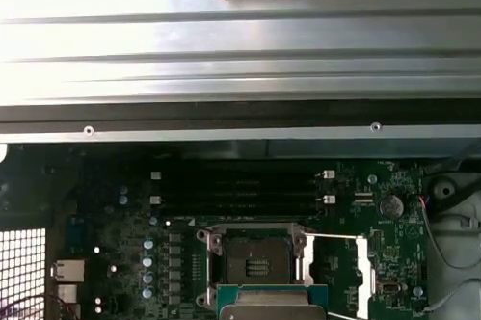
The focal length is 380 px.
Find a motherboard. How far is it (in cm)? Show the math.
Location: (167, 231)
Opposite edges: (85, 267), (425, 268)
Size in the image = √((425 − 85)² + (268 − 267)²) = 340 px
Real size ≈ 28.2 cm
Depth = focal length × real size / size in the image = 380 × 28.2 / 340 = 31.5 cm
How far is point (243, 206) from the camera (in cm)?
32.5
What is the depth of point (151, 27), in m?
0.357
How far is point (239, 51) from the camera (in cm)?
35.2
